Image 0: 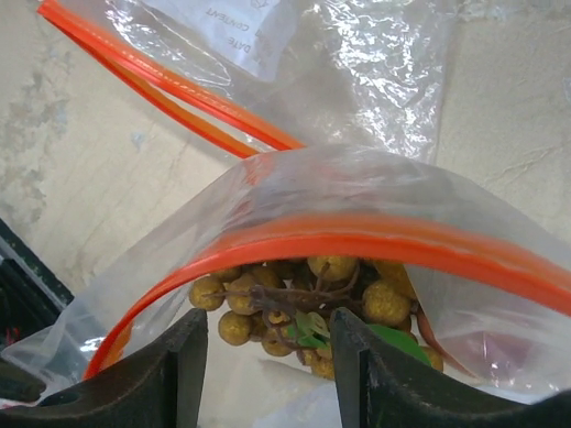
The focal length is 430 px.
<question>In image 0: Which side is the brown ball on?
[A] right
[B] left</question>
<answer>[A] right</answer>
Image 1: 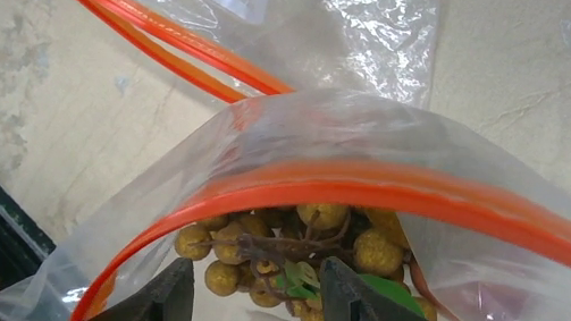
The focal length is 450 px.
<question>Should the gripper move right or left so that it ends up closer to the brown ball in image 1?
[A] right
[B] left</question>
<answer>[A] right</answer>
